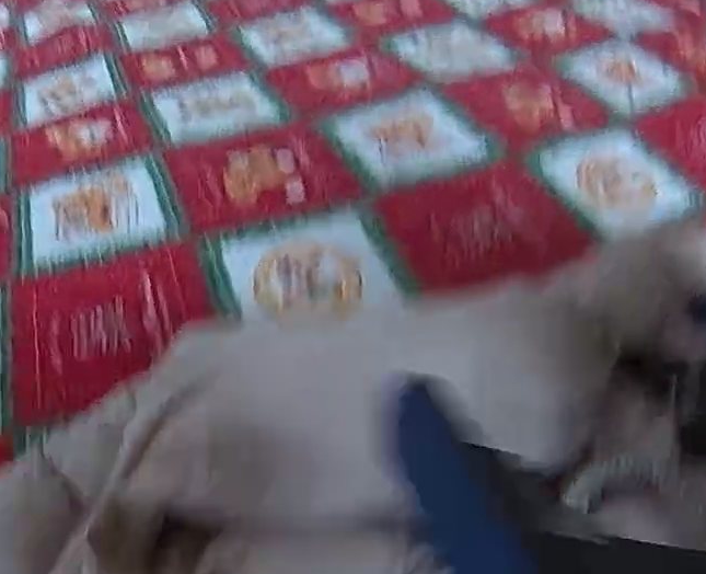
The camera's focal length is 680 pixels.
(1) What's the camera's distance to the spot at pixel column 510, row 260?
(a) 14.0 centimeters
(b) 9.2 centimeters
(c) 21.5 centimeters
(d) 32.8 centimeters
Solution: d
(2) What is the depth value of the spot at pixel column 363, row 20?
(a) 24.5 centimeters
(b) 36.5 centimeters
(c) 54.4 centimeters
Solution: c
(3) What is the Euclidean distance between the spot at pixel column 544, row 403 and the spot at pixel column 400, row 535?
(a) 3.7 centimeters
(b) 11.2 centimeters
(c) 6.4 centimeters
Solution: c
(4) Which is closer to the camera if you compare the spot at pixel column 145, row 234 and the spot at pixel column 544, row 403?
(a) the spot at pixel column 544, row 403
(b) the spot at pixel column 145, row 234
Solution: a
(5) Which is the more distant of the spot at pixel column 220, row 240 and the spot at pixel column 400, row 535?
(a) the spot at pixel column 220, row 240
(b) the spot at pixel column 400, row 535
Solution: a
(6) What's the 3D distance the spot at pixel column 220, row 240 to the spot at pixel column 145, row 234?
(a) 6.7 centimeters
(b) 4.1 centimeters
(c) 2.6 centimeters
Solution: b
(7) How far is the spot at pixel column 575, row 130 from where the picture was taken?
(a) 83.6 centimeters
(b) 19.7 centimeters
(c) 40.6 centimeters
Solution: c
